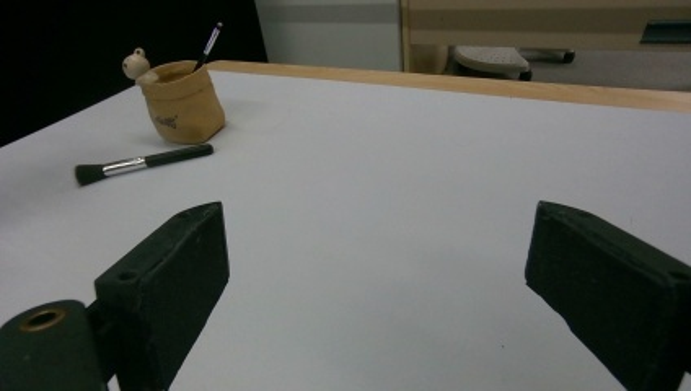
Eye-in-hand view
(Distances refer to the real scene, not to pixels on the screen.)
[request] Work out how far the point at <290, 88> is from the point at <79, 67>.
[reply] 93.6 centimeters
[request] 80 centimeters: is the point at <580, 57> farther than that from the camera? (yes/no)
[reply] Yes
[request] Is the point at <633, 318> in excess of 10 centimeters from the lens? (yes/no)
[reply] No
[request] Of the point at <79, 67> and the point at <286, 118>, which lies nearer to the camera?
[reply] The point at <286, 118>
[request] checking depth order, the point at <349, 49> or the point at <380, 72> nearer the camera?
[reply] The point at <380, 72>
[request] depth from camera for the point at <290, 88>
[reply] 51.3 centimeters
[request] Distance of the point at <349, 49> relative to the point at <286, 118>?
[reply] 128.3 centimeters
[request] I need the actual distance from the point at <633, 318> to the point at <580, 57>, not the on-screen one.
[reply] 233.5 centimeters
